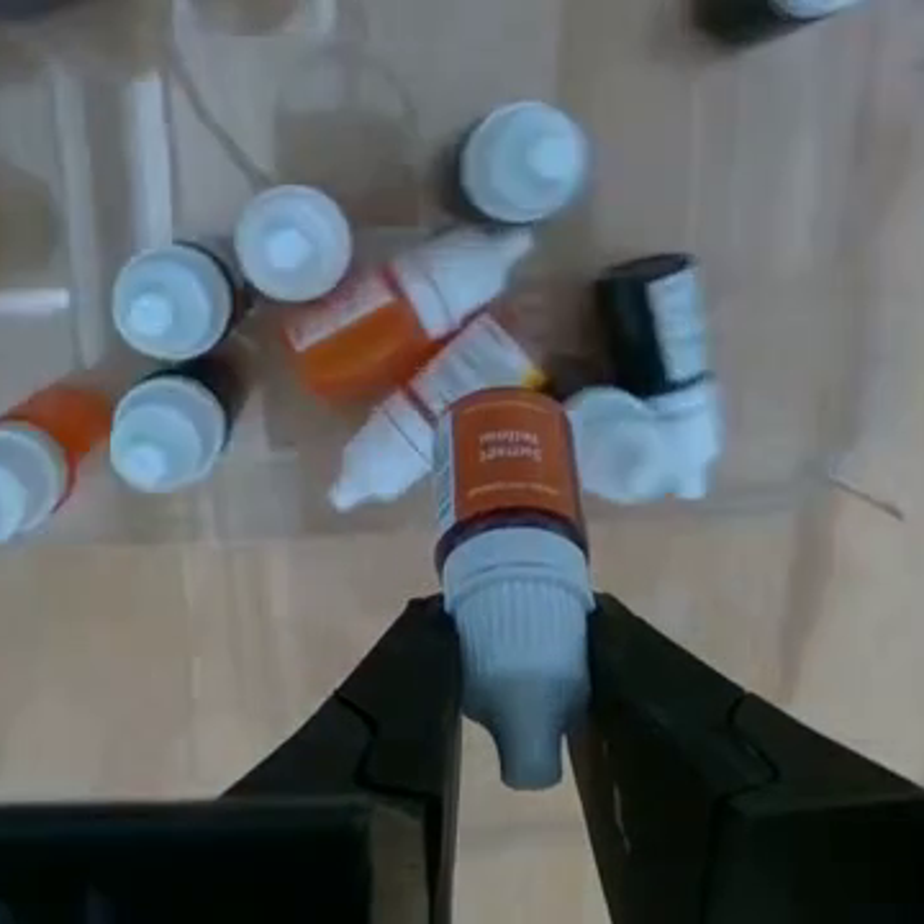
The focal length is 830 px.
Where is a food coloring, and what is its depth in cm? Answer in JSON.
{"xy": [232, 316], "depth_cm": 16.3}
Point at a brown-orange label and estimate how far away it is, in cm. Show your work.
Pixel: (514, 488)
Edges: (441, 460), (574, 455)
Apparent size = sqrt((574 - 441)**2 + (460 - 455)**2) = 133 px
Physical size ~ 1.7 cm
Depth = focal length * physical size / apparent size = 830 * 1.7 / 133 = 10.6 cm
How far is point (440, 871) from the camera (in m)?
0.067
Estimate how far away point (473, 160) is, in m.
0.153
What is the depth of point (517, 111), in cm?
14.9
